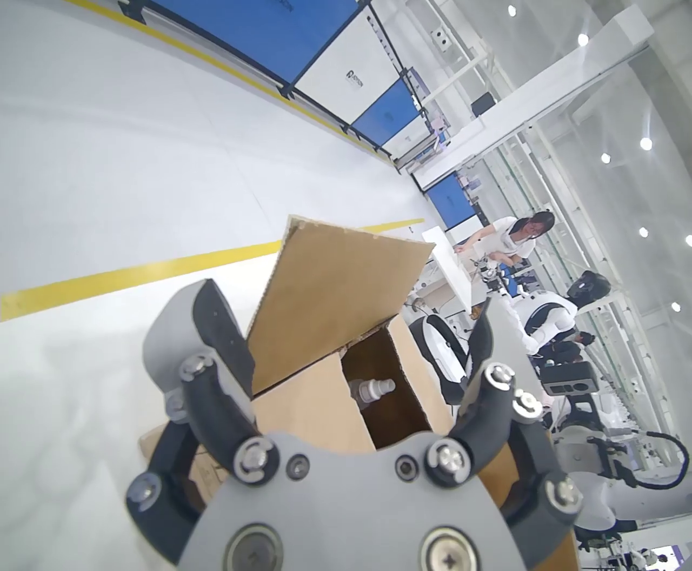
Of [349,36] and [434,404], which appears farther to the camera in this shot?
[349,36]

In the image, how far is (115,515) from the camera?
18.7 centimetres

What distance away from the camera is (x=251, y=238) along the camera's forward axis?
4.456 ft

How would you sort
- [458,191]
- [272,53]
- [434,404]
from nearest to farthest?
[434,404] → [272,53] → [458,191]

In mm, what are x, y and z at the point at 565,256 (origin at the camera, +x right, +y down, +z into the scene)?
(4490, -625, 5306)

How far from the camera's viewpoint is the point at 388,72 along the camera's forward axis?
116.38 inches

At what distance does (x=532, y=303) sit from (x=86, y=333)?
6.984ft

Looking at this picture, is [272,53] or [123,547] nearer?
[123,547]

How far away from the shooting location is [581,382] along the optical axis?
0.34m

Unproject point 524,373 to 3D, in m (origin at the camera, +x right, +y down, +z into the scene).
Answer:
(0.058, 0.030, 0.085)

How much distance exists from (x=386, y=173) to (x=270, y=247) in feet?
12.12

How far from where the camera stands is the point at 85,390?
209 millimetres

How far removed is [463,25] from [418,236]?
4.02 meters

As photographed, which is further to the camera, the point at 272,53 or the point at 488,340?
the point at 272,53

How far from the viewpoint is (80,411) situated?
0.657 ft

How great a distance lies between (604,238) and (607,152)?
160.1 cm

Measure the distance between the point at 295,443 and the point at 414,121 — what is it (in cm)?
522.1

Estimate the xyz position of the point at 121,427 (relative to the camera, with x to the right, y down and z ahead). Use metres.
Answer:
(-0.206, 0.127, 0.217)

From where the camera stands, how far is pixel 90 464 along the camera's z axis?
7.50 inches

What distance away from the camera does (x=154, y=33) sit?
55.06 inches

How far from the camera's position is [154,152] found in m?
1.10

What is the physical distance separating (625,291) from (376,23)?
6248 millimetres

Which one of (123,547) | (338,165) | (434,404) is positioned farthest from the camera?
(338,165)
